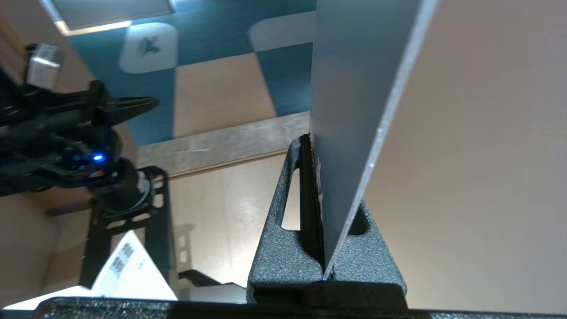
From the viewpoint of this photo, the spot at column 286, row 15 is 7.1 ft away.
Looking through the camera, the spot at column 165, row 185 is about 1.9 ft away.
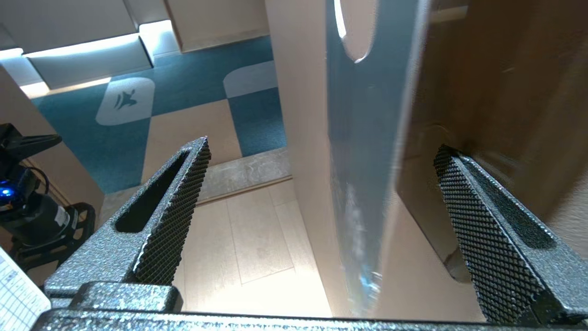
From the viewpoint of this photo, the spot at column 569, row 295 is 0.2 ft away.
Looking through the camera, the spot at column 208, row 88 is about 7.1 ft away.
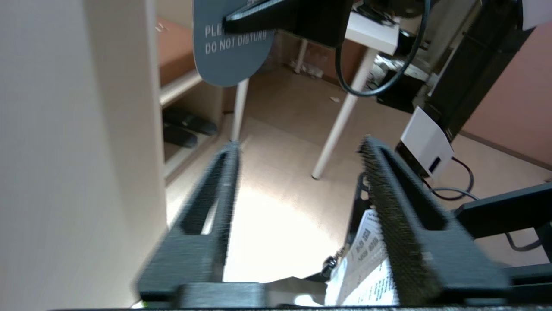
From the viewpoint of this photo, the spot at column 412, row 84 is 7.2 ft away.
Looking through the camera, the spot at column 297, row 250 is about 3.7 ft away.
